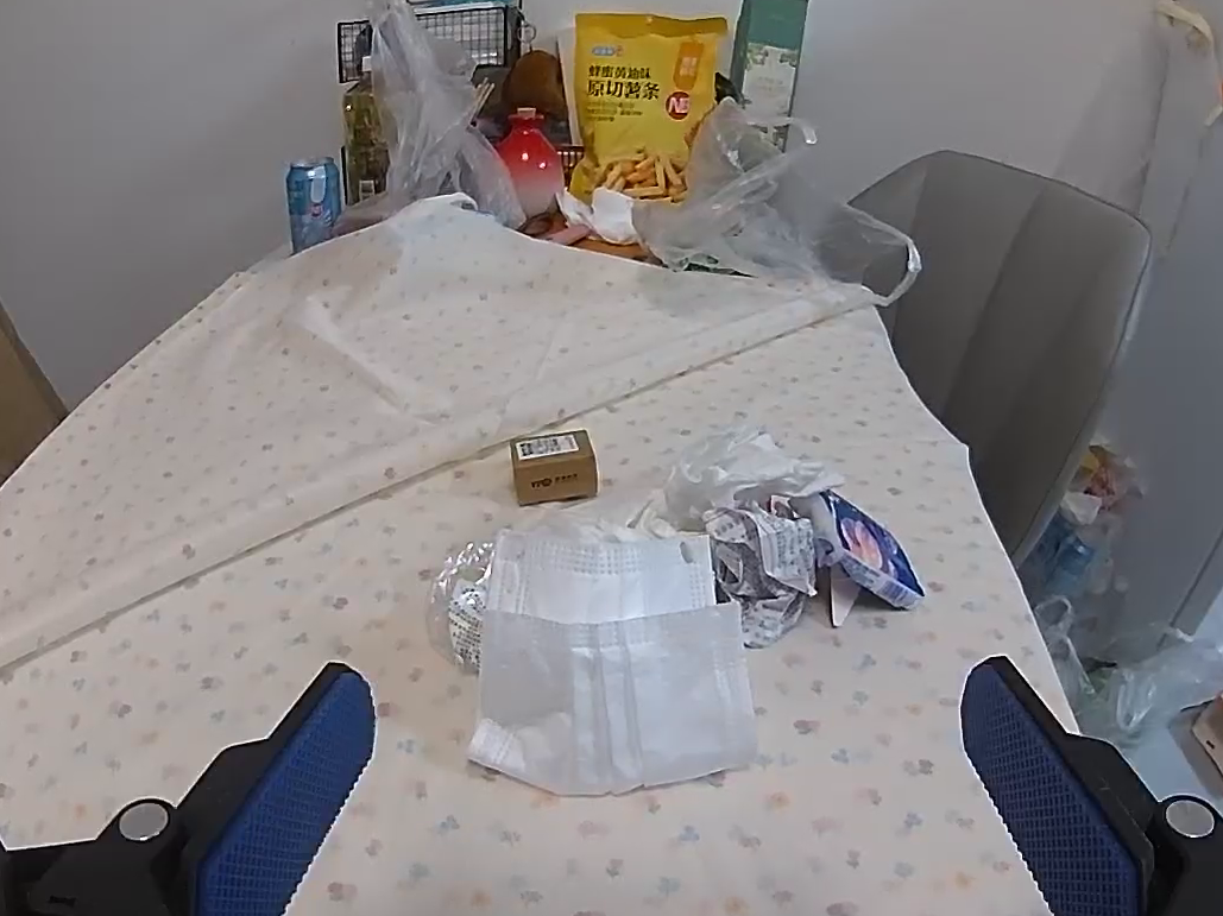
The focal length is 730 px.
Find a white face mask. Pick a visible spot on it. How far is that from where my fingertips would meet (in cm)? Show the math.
Where the fingertips would meet: pixel (661, 653), depth ≈ 13.1 cm
White face mask: pixel (613, 680), depth ≈ 25.5 cm
Ahead = object depth − fingertip depth = 25.5 − 13.1 = 12.4 cm
Right of the fingertips ≈ -1.7 cm
Down from the fingertips ≈ 4.3 cm
Distance = √(ahead² + right² + down²) = √(12.4² + (-1.7)² + 4.3²) = 13.2 cm
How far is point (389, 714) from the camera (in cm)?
28.1
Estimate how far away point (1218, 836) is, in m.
0.06
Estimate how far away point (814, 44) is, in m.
1.02
